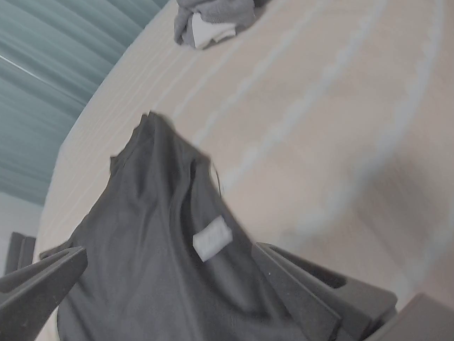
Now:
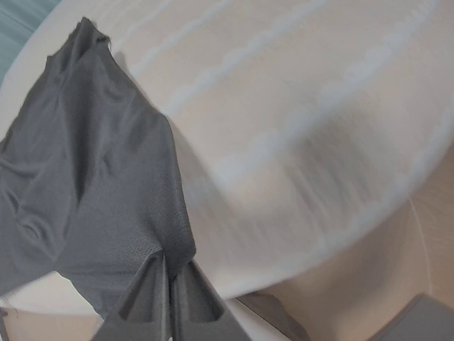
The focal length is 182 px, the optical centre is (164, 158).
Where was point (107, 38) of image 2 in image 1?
[206, 159]
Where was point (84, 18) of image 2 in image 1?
[153, 114]
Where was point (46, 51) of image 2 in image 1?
[104, 141]
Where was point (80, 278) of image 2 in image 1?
out of view
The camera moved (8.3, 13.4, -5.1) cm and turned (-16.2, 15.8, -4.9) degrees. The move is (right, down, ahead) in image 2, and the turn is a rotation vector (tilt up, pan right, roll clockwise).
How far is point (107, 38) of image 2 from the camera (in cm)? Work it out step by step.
Match in image 1: (206, 159)
Lens distortion: too large to triangulate
Estimated depth ≈ 24.3 cm
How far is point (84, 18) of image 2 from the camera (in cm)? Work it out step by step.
Match in image 1: (153, 114)
Lens distortion: too large to triangulate
Estimated depth ≈ 28.7 cm
